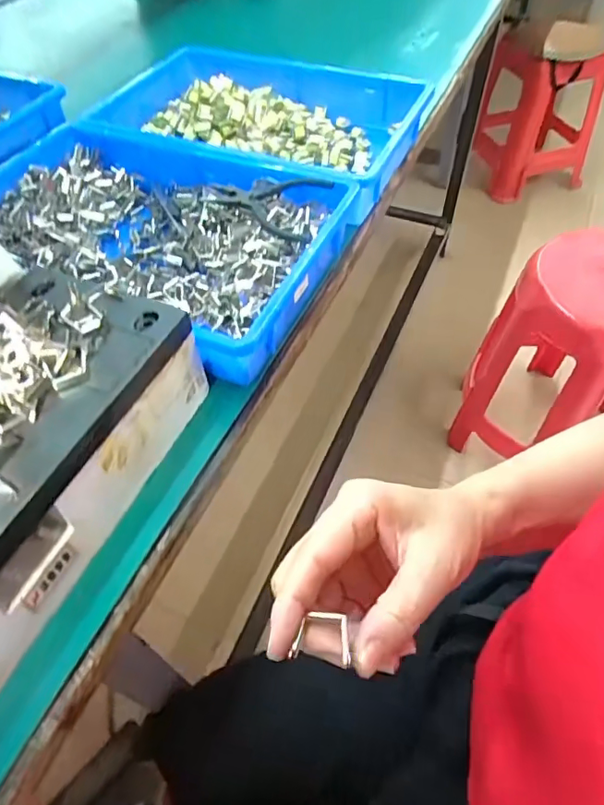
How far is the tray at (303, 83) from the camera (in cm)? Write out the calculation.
Edges: (140, 74), (406, 155)
True size ≈ 35.3 cm
Apparent size = sqrt((406 - 140)^2 + (155 - 74)^2) = 278 px
Focal length ≈ 520 px
Depth = focal length * true size / apparent size = 520 * 35.3 / 278 = 66.0 cm
